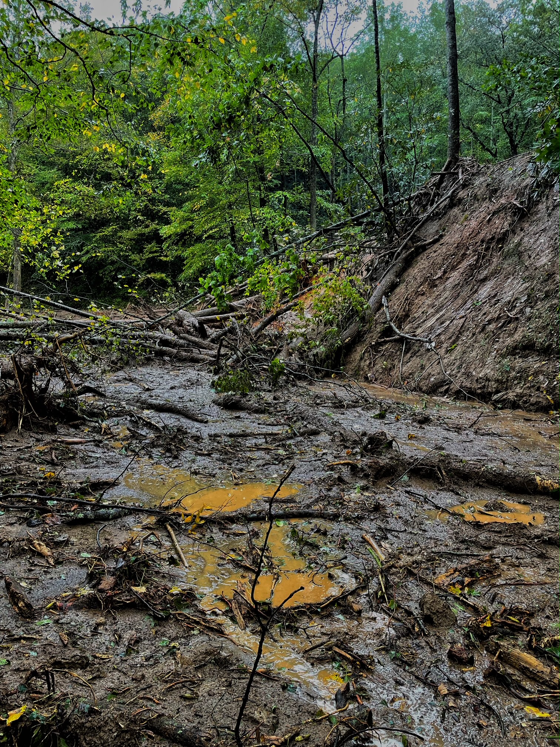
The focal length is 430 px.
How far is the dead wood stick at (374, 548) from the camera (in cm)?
306.4
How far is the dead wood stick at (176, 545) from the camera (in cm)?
302.0
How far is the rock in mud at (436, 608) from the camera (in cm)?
232.8
